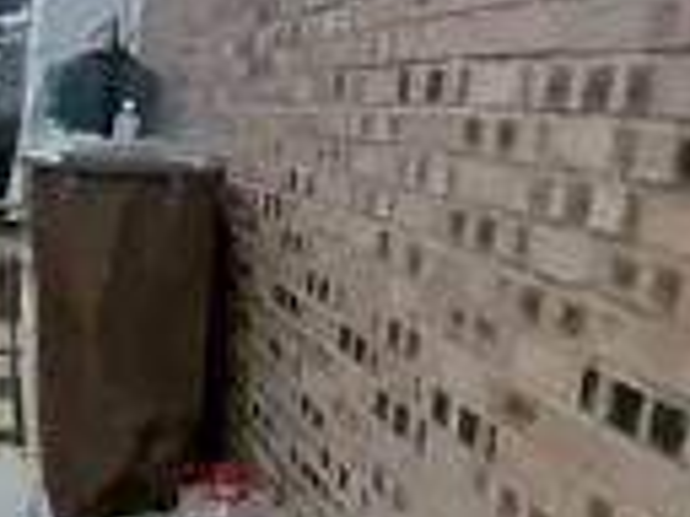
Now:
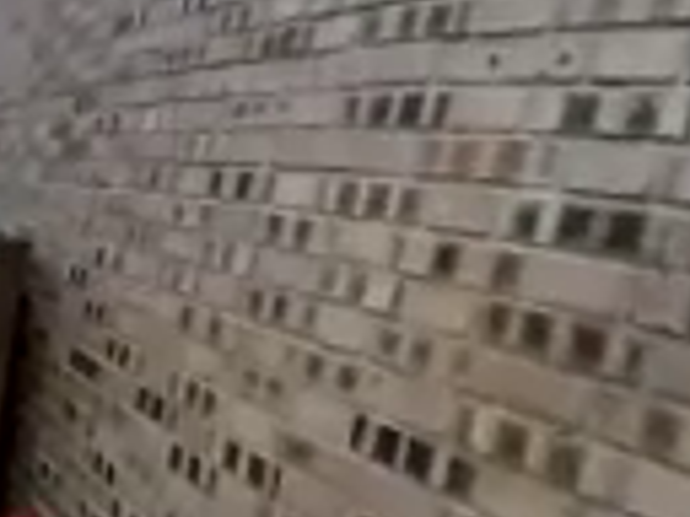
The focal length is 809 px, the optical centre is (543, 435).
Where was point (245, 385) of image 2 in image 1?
[451, 324]
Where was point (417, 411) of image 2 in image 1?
[664, 366]
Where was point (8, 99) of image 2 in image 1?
[195, 24]
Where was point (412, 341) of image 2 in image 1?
[654, 273]
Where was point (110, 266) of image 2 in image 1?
[303, 191]
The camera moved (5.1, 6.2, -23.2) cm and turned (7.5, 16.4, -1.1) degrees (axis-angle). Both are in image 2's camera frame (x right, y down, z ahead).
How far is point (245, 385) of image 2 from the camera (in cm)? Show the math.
Same point in image 1: (451, 324)
Lens distortion: too large to triangulate
Depth by eye ≈ 122.2 cm
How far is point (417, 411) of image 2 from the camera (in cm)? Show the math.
Same point in image 1: (664, 366)
Lens distortion: small
With the camera's turn undone = (664, 366) rotated by (-7.5, -16.4, 1.1) degrees = (431, 473)
Parallax in y = 473 − 411 = 62 px
Pixels from centre = 473 − 435 = 38 px
Depth = (focal length × move down − pixels from centre × move ahead) / parallax = (809 × 6.2 − 38 × (-23.2)) / 62 = (5015.8 − (-881.6)) / 62 = 5897.4 / 62 = 95.1 cm
